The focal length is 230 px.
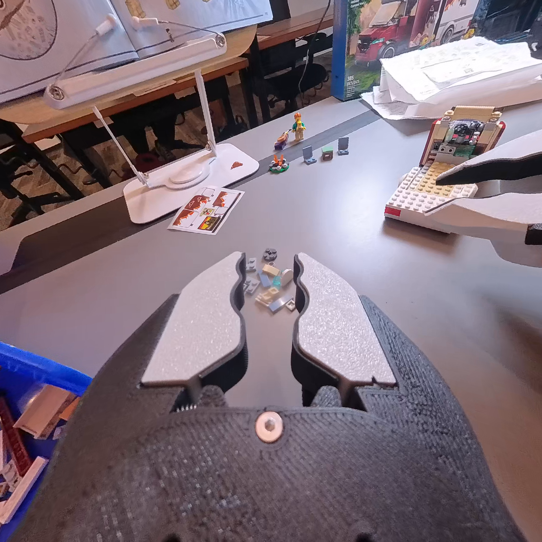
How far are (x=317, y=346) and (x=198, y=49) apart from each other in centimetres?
35.9

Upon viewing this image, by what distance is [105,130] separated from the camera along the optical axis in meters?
1.297

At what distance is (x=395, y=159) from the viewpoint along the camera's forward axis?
332 mm

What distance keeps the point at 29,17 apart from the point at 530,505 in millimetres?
504

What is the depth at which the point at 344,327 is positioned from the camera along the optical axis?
0.079 metres

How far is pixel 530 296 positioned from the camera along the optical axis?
0.179 m

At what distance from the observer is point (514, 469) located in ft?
0.407

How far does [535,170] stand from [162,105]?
5.608 feet

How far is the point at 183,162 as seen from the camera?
0.444 m

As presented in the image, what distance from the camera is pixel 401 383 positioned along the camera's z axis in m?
0.062

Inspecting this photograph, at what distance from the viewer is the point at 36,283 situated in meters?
0.299

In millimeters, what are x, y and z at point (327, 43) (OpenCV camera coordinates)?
(389, -1570, 1570)

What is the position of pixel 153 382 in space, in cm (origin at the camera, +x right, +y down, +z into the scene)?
(-3.2, 3.0, 6.2)

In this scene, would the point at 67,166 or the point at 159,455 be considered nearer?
the point at 159,455

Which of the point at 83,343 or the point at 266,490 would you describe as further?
the point at 83,343

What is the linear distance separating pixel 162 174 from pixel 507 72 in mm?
567

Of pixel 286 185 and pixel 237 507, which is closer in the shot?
pixel 237 507

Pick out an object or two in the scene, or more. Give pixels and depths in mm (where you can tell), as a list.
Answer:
- half-built camper (434, 176)
- instruction booklet (73, 35): 220 mm
- small green-topped block (327, 152): 360 mm
- campfire build (278, 164): 370 mm
- sticker sheet (206, 209): 336 mm
- minifigure (299, 126): 405 mm
